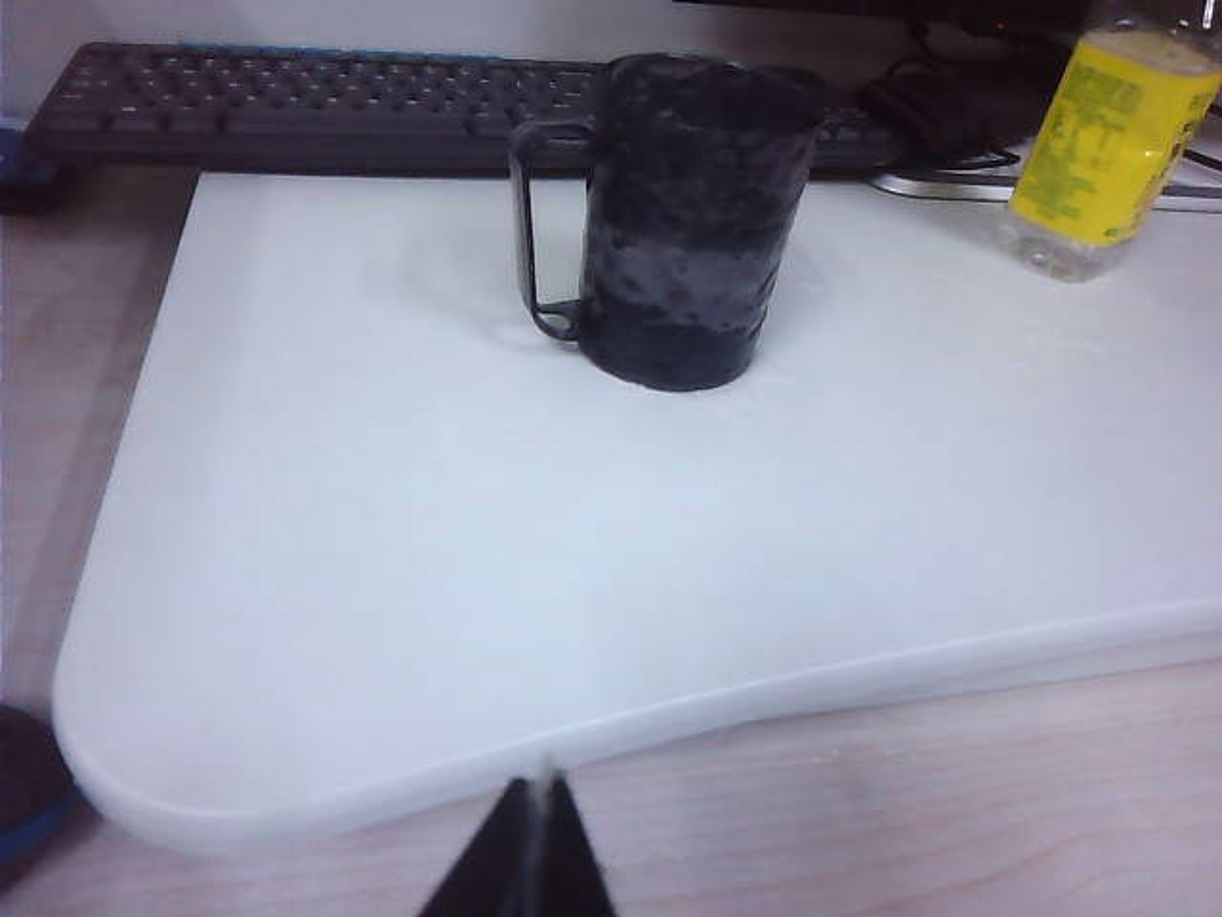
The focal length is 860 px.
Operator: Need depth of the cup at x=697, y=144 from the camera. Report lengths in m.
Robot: Somewhere near 0.263 m.
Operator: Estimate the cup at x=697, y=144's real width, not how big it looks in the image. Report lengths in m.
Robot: My estimate is 0.096 m.
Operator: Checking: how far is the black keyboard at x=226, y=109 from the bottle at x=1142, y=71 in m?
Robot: approx 0.416 m
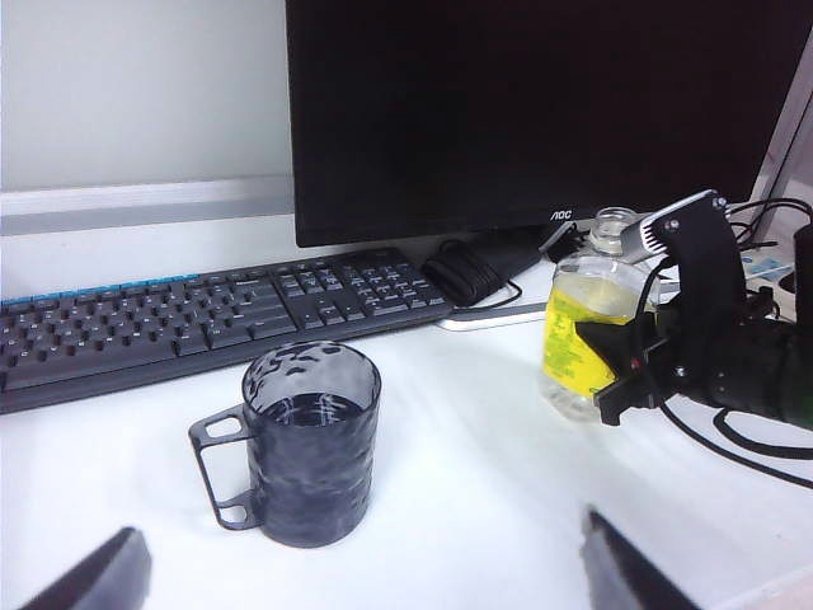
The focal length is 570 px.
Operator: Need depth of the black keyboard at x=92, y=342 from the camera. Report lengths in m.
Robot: Somewhere near 0.449 m.
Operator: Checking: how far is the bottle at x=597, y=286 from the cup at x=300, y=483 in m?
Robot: approx 0.242 m
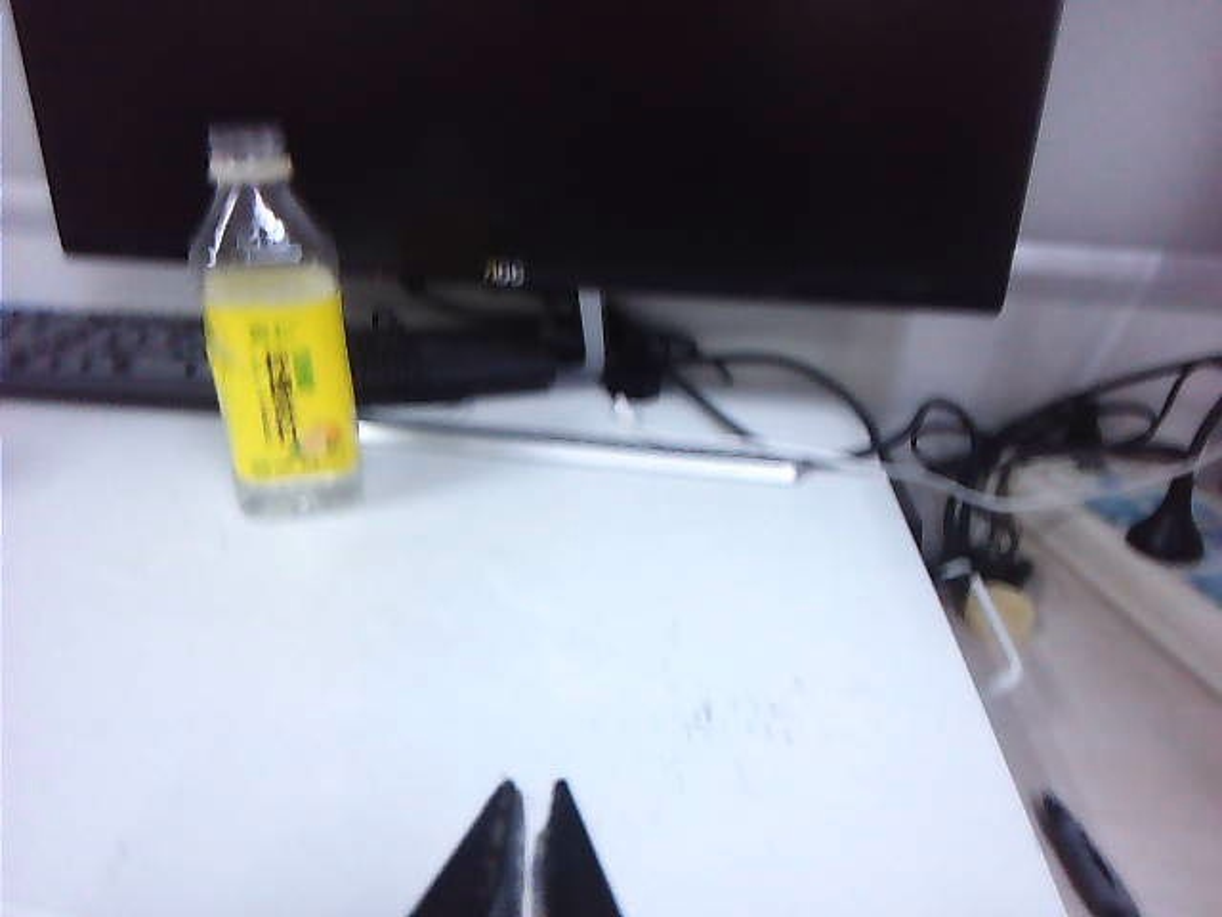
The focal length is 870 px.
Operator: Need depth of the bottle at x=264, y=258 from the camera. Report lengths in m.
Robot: Somewhere near 0.354 m.
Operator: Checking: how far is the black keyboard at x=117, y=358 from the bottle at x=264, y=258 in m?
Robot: approx 0.234 m
